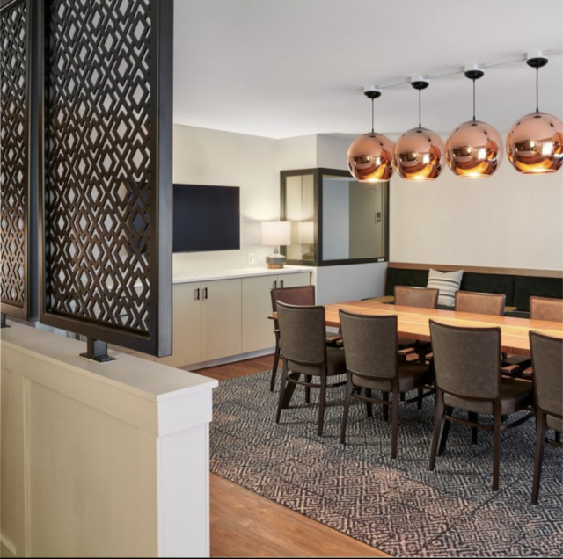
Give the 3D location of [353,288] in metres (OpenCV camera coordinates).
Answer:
(0.88, 0.11, 7.27)

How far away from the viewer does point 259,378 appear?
5492 mm

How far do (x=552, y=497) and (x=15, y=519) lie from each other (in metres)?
2.52

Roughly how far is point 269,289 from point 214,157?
5.09ft

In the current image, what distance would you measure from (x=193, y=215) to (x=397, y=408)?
3412 millimetres

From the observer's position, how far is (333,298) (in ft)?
23.0

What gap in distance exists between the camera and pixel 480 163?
3.38m

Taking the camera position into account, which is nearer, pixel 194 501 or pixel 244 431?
pixel 194 501

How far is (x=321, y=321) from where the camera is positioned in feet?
12.5

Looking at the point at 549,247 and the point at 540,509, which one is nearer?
the point at 540,509

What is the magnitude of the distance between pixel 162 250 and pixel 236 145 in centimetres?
514

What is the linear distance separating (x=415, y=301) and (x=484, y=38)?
2380mm

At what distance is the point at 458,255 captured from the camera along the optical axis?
279 inches

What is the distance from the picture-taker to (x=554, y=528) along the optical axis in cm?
270

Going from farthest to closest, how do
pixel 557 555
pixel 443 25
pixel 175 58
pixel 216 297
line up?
pixel 216 297
pixel 175 58
pixel 443 25
pixel 557 555

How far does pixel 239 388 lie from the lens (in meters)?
5.12

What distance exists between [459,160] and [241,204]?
11.9 feet

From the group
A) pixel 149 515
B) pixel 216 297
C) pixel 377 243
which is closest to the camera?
pixel 149 515

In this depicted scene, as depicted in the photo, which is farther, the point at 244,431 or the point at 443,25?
the point at 244,431

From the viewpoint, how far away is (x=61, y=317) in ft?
7.03

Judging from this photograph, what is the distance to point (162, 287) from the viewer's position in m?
1.69

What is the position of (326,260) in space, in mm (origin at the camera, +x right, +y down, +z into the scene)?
(530, -221, 6895)

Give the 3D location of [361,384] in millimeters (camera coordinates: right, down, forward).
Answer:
(504, 658, 3689)
